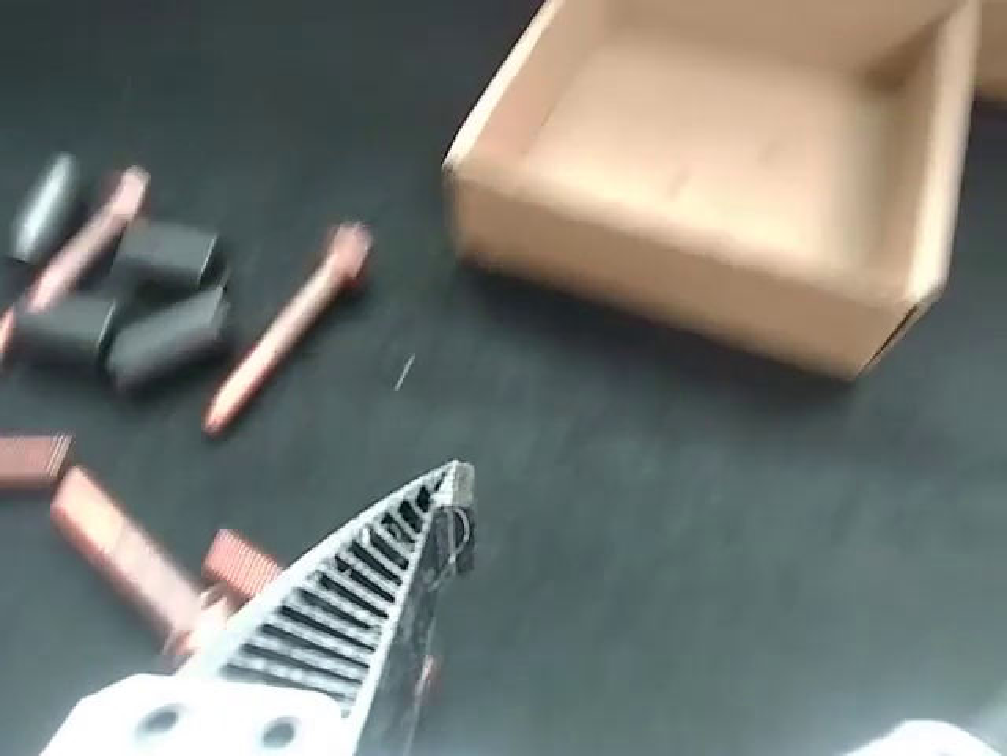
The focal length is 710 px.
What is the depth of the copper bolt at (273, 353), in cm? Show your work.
Real span ≈ 9.4 cm
Opposite edges: (214, 434), (365, 228)
Apparent span = √((365 − 214)² + (434 − 228)²) = 255 px
Distance from the camera = focal length × real span ÷ apparent span = 710 × 9.4 ÷ 255 = 26.2 cm
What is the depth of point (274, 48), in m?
0.38
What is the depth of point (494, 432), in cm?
23.9
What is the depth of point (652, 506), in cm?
22.1
